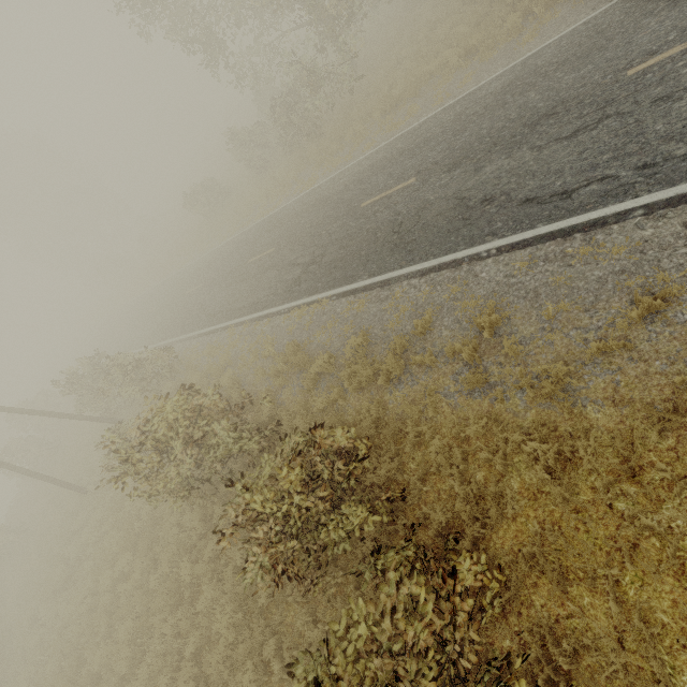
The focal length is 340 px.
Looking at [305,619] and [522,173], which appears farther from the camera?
[522,173]

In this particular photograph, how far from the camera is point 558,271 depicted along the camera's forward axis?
6504mm

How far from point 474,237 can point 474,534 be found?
6.18m

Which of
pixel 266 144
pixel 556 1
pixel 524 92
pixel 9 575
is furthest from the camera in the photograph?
pixel 266 144

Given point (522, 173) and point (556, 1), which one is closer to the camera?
point (522, 173)

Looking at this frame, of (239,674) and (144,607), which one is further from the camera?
(144,607)

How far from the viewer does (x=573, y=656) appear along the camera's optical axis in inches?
163

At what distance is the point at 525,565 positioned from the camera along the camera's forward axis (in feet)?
15.7

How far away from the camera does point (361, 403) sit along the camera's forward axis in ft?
27.1

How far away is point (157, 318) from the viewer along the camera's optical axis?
2391 cm

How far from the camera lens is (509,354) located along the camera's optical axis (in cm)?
592

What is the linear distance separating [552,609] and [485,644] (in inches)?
40.5

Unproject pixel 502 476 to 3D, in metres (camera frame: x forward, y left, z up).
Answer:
(5.64, -2.62, -2.18)

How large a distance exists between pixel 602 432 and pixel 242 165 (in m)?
34.1

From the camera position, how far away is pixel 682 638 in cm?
362

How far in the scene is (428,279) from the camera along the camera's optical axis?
8617mm

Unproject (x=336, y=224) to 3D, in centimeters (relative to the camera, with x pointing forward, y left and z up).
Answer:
(1282, 26, 443)

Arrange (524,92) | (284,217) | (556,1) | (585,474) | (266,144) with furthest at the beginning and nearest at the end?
1. (266,144)
2. (284,217)
3. (556,1)
4. (524,92)
5. (585,474)

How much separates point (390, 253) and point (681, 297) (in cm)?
634

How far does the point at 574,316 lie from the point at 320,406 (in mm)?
5638

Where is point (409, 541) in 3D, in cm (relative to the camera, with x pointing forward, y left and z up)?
(493, -95, -284)

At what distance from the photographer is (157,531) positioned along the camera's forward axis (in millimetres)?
11266
